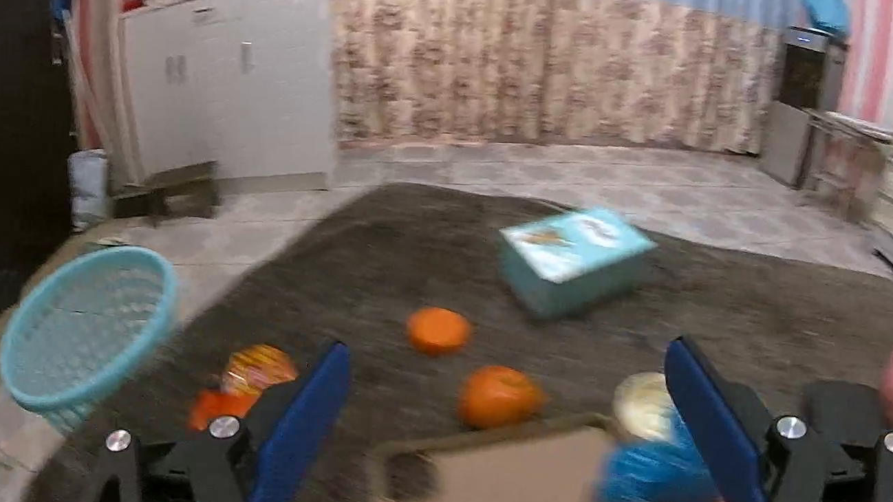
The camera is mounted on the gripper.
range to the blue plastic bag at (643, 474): 7.1 inches
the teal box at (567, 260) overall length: 5.2 inches
